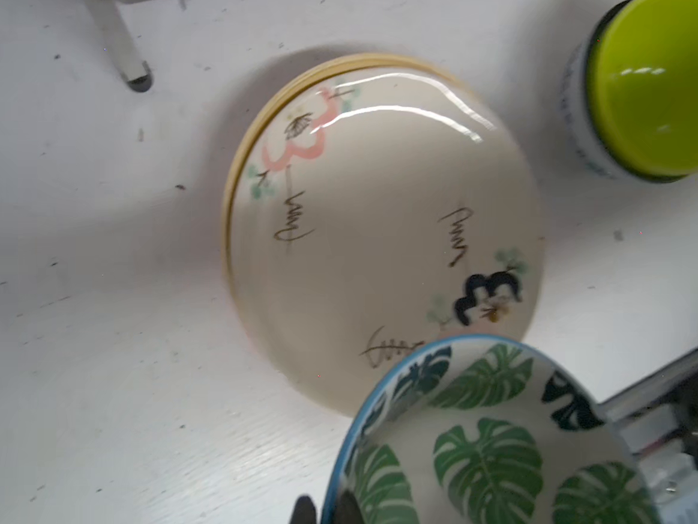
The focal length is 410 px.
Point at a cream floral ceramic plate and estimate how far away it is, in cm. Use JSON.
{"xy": [383, 212], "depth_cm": 25.8}
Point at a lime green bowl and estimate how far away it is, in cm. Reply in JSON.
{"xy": [671, 67], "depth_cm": 28.3}
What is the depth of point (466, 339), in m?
0.133
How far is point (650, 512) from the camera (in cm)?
13.4
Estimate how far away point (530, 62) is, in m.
0.314
